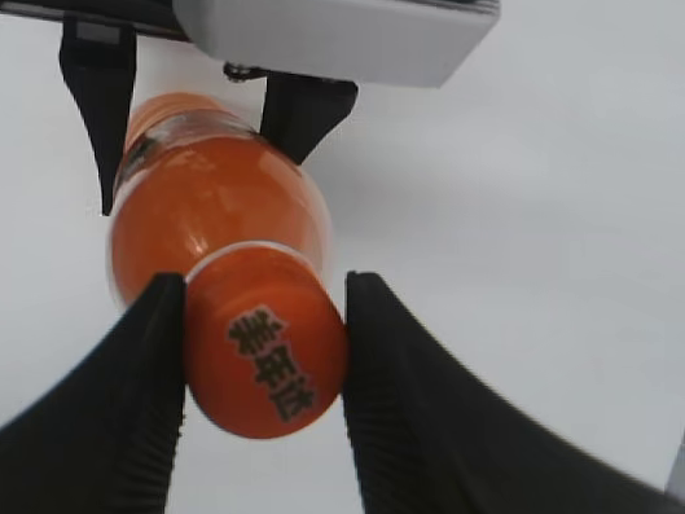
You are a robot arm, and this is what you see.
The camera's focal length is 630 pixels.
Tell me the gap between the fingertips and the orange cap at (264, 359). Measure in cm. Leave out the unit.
1.2
